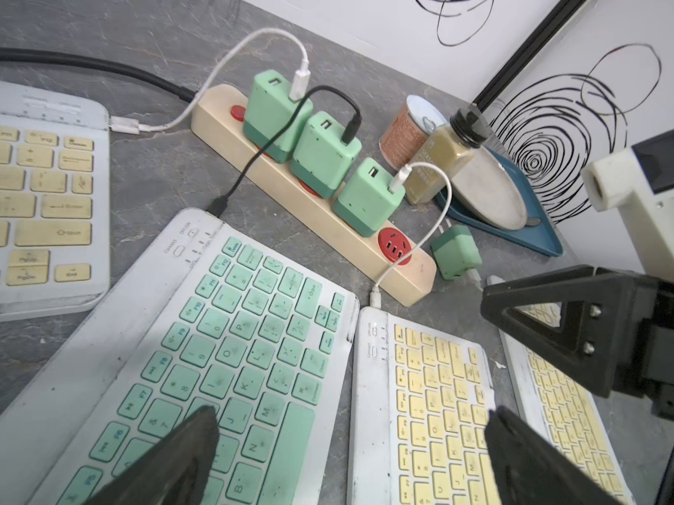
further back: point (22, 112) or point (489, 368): Point (489, 368).
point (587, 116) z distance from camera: 57 cm.
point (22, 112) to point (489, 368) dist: 41 cm.
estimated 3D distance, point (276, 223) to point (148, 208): 9 cm.
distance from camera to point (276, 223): 24 cm.
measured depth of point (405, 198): 36 cm.
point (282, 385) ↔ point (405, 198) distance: 26 cm.
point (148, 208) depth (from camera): 20 cm.
